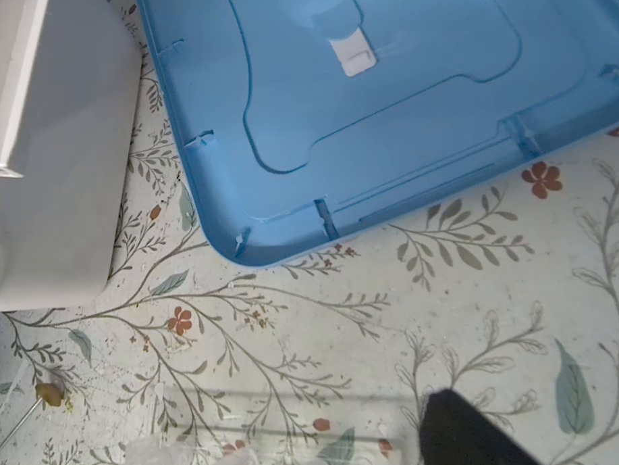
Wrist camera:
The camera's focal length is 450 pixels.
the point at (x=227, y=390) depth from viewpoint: 270 millimeters
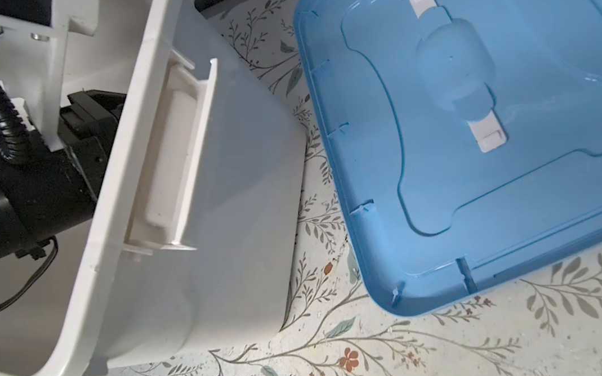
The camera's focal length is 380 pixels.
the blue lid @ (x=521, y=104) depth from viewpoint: 248 millimeters
